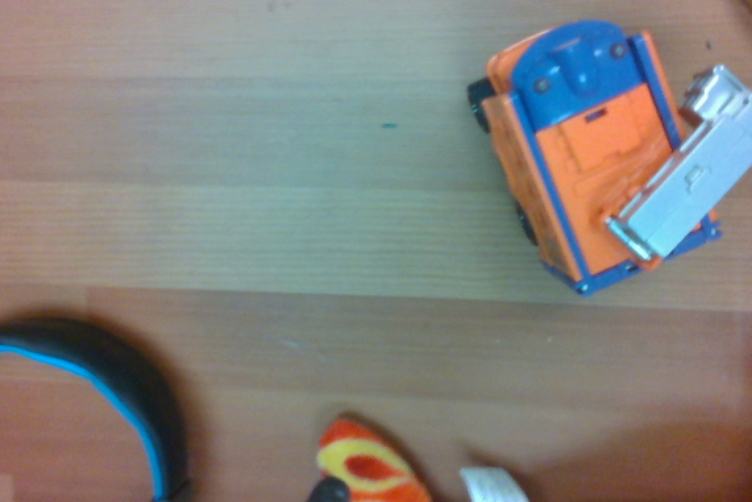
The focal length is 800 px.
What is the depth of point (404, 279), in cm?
34.7
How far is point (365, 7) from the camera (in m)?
0.339
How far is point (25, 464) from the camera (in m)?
0.375
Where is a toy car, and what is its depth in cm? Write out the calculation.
Position in the image: (615, 191)
Edge pixels: (584, 21), (688, 250)
Span in pixels = √((688 - 584)² + (250 - 21)²) = 252 px
Real span ≈ 8.5 cm
Depth = focal length × real span / span in pixels = 800 × 8.5 / 252 = 27.0 cm
